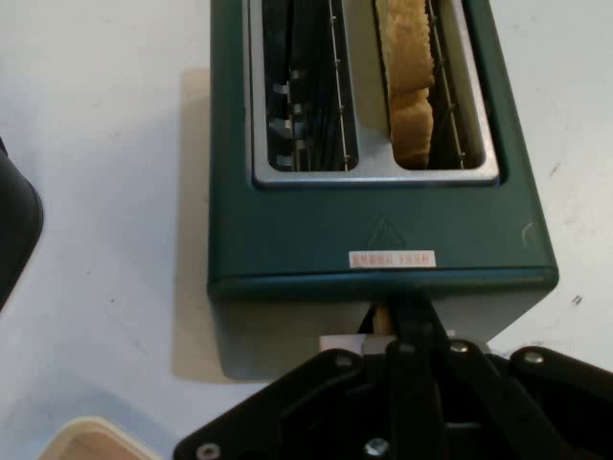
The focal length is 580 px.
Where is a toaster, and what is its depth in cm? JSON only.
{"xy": [322, 225], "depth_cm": 20.6}
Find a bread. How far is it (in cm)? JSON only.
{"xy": [403, 18], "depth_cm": 19.3}
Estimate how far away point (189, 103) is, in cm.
42.1
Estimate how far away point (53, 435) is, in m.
0.32
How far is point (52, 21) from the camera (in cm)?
44.5
